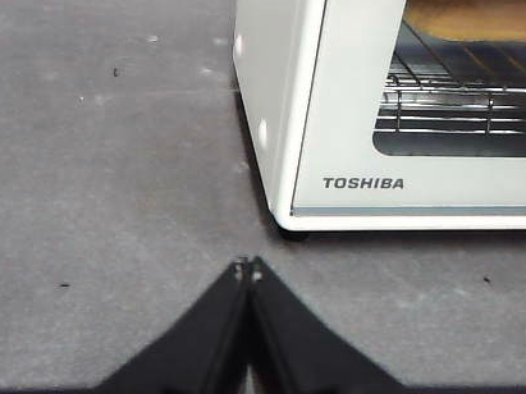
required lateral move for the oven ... right
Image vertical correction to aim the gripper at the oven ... up
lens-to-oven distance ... 0.231 m
